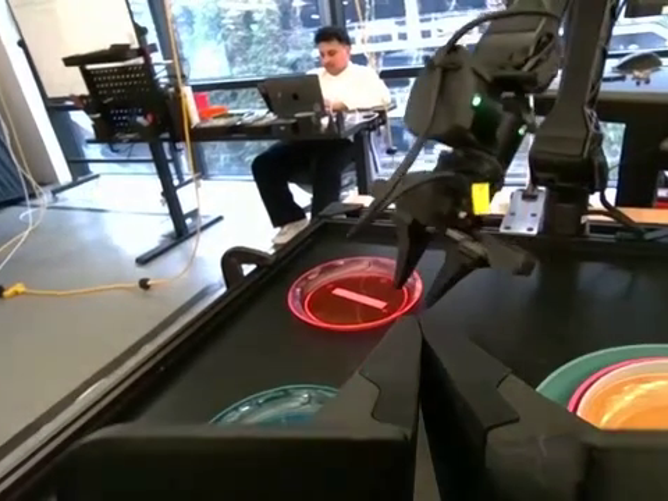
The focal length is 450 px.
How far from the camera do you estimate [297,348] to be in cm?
47.0

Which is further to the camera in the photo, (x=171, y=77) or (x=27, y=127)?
(x=27, y=127)

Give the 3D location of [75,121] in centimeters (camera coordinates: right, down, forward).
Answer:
(-212.5, -106.6, 390.7)

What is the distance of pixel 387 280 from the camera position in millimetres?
563

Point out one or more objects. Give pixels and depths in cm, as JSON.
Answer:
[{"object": "desk", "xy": [247, 131], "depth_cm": 207.7}]

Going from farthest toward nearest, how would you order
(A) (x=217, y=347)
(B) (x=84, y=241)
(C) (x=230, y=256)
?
(B) (x=84, y=241) > (C) (x=230, y=256) > (A) (x=217, y=347)

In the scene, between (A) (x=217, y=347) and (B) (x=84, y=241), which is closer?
(A) (x=217, y=347)

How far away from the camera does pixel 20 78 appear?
3.682 metres

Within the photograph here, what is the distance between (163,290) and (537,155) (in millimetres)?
2210

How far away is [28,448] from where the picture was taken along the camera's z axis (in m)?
0.374

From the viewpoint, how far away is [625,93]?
79.5 centimetres

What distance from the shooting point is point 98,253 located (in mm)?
2945

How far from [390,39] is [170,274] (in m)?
1.938

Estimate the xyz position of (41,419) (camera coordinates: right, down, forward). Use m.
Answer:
(-1.035, 0.601, 1.674)

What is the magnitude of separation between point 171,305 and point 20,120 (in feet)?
8.843

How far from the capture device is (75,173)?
13.448ft

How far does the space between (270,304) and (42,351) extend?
77.30 inches

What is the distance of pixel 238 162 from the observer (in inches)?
139.22
